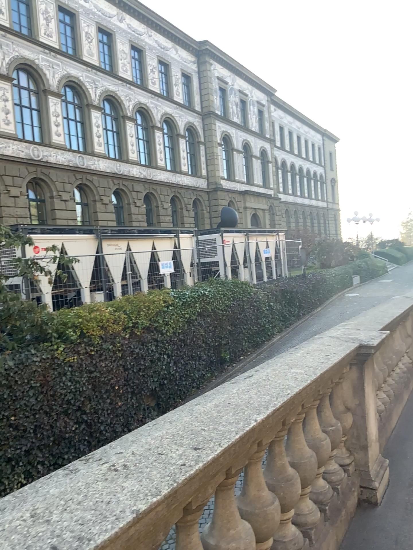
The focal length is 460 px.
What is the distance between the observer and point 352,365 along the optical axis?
291cm

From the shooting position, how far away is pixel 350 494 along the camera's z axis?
105 inches

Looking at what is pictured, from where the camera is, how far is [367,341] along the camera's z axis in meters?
2.90

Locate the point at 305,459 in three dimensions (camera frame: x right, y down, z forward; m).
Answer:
(0.49, 0.95, 2.26)

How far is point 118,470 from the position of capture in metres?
1.11

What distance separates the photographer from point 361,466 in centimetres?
297

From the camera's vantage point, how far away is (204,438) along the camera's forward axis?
4.38 feet

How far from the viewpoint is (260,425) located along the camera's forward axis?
154 cm

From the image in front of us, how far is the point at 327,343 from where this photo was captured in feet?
8.89

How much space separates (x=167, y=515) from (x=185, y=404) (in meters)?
0.48

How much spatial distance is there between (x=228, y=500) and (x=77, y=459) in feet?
2.28

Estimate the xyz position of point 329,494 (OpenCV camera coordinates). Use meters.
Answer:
(0.67, 1.22, 2.48)

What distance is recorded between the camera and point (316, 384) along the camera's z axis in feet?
8.16

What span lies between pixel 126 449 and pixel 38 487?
265mm

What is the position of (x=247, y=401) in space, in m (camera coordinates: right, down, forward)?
(0.15, 0.48, 1.65)
